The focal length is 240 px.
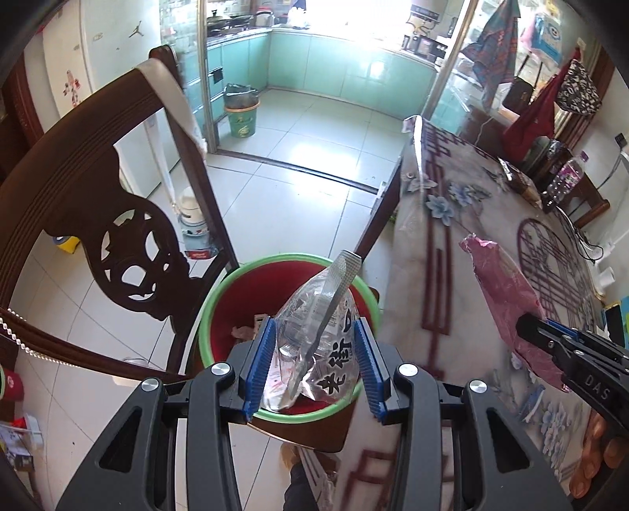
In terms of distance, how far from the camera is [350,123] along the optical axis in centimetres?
188.5

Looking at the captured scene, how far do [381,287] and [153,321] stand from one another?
107.8cm

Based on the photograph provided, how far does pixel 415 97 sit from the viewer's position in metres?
1.862

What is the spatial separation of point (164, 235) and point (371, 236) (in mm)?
789

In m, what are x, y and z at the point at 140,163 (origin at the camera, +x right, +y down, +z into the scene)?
(-1.002, -0.581, 1.026)

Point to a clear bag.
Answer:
(319,338)

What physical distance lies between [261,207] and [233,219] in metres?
0.169

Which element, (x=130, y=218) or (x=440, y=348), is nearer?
(x=440, y=348)

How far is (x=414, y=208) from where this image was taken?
0.352 m

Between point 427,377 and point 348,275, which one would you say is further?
point 348,275

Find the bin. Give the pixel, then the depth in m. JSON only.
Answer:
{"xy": [204, 314], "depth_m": 0.292}

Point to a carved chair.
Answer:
[98, 220]

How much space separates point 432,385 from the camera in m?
0.067

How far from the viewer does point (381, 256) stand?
3.928ft

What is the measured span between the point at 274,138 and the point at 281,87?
1.165 metres

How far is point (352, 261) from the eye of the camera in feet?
0.351

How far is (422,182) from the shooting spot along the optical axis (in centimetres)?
38.1

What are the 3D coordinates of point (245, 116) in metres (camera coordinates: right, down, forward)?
(-0.495, -1.047, 1.427)

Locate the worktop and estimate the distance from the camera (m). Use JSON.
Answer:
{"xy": [444, 251], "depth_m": 0.308}

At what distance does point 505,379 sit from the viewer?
0.729 ft

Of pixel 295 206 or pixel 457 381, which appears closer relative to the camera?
pixel 457 381
